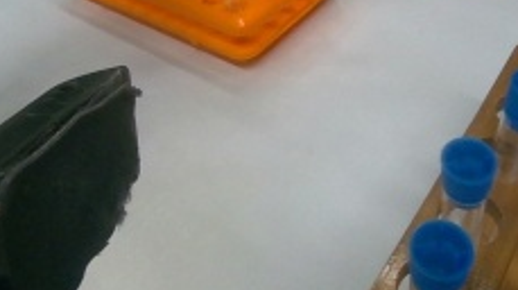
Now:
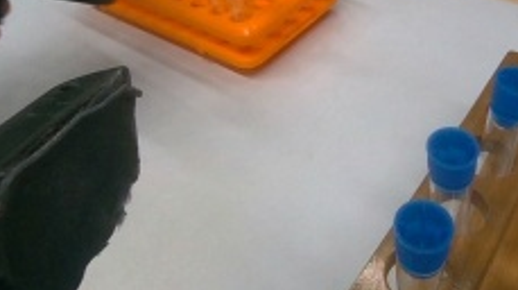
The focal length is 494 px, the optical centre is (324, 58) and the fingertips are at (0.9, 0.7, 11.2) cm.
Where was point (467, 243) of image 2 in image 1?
[482, 256]
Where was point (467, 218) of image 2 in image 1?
[481, 228]
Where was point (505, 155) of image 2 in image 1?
[517, 157]
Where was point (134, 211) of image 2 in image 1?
[133, 211]
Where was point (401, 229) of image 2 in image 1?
[416, 253]
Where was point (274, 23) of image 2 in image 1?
[270, 13]
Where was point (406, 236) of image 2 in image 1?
[422, 260]
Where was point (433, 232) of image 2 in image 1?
[451, 256]
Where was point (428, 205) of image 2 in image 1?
[446, 225]
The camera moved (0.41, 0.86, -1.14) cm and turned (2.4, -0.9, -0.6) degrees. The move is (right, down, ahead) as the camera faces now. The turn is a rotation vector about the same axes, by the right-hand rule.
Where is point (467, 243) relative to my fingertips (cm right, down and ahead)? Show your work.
Match in image 1: (482, 256)
Lens distortion: small
Corrected for the turn = (482, 256) rotated by (-2.4, 0.9, 0.6) degrees = (491, 283)
Shift in y = 283 - 243 = 40 px
Pixels from centre = 283 - 58 = 225 px
Depth = (focal length · move down - pixels from centre · move ahead) / shift = (494 · 0.86 - 225 · (-1.14)) / 40 = (424.84 - (-256.5)) / 40 = 681.34 / 40 = 17.0 cm
Right of the camera = (x - centre x) · depth / focal length = (467 - 324) · 17.0 / 494 = 4.9 cm
Down from the camera = (y - centre y) · depth / focal length = (243 - 58) · 17.0 / 494 = 6.4 cm
From the fingertips = (right, down, depth) - fingertips = (4.9, 6.4, 17.0) - (0.9, 0.7, 11.2) = (4.0, 5.7, 5.8) cm
Would the fingertips close on that exact spot? no
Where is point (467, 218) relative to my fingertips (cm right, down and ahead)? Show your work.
Match in image 1: (481, 228)
Lens distortion: small
Corrected for the turn = (481, 228) rotated by (-2.4, 0.9, 0.6) degrees = (490, 254)
Shift in y = 254 - 218 = 36 px
Pixels from centre = 254 - 58 = 196 px
Depth = (focal length · move down - pixels from centre · move ahead) / shift = (494 · 0.86 - 196 · (-1.14)) / 36 = (424.84 - (-223.44)) / 36 = 648.28 / 36 = 18.0 cm
Right of the camera = (x - centre x) · depth / focal length = (467 - 324) · 18.0 / 494 = 5.2 cm
Down from the camera = (y - centre y) · depth / focal length = (218 - 58) · 18.0 / 494 = 5.8 cm
From the fingertips = (right, down, depth) - fingertips = (5.2, 5.8, 18.0) - (0.9, 0.7, 11.2) = (4.3, 5.1, 6.8) cm
Would the fingertips close on that exact spot? no
